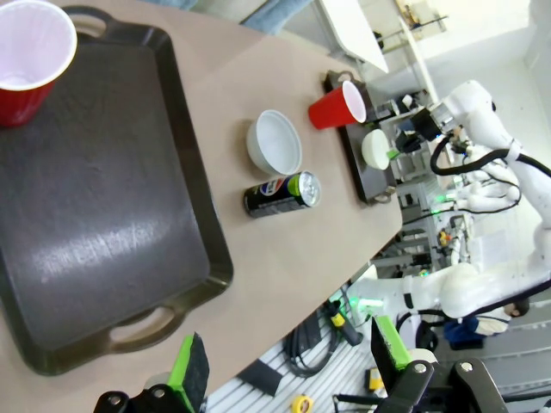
Q: Which is further off, point (x=283, y=287) or point (x=485, y=44)? Tell me briefly.
A: Looking at point (x=283, y=287) and point (x=485, y=44), the one further back is point (x=485, y=44).
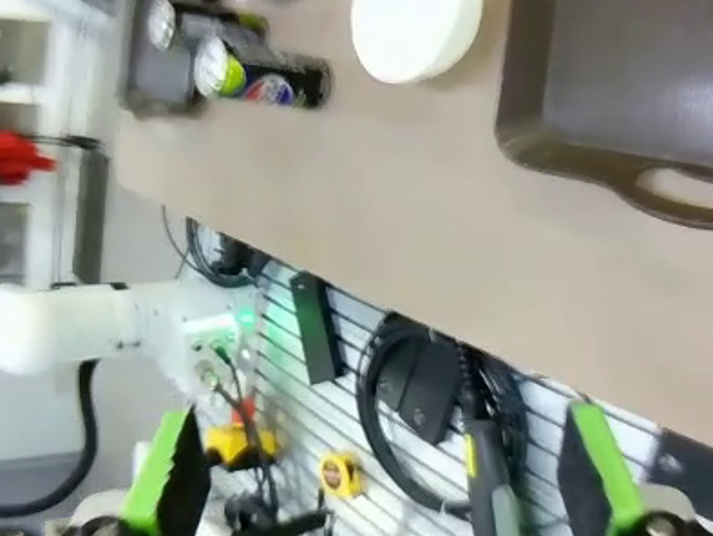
Q: Which is further off, point (x=22, y=308) or point (x=11, y=406)? Tell me briefly.
A: Looking at point (x=22, y=308) and point (x=11, y=406), the one further back is point (x=11, y=406).
